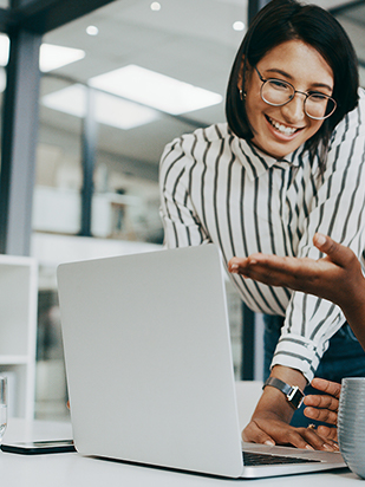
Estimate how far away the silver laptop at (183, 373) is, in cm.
80.5
